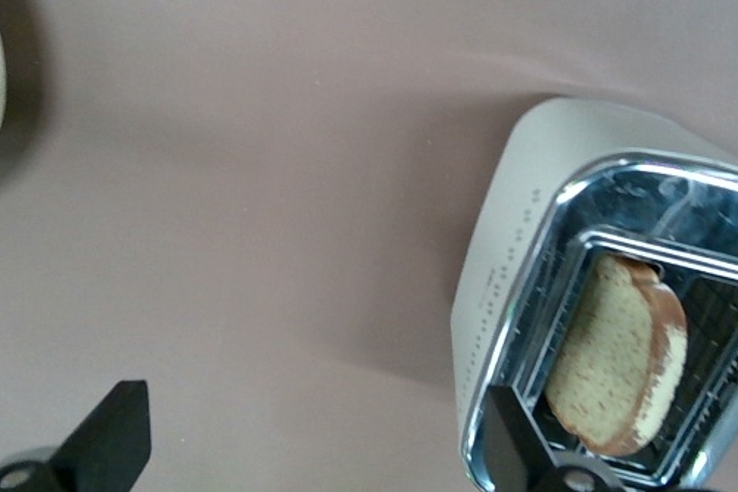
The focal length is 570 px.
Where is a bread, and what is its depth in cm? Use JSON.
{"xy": [616, 354], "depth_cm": 30.1}
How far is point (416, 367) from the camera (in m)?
0.553
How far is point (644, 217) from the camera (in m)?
0.293
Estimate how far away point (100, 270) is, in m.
0.553
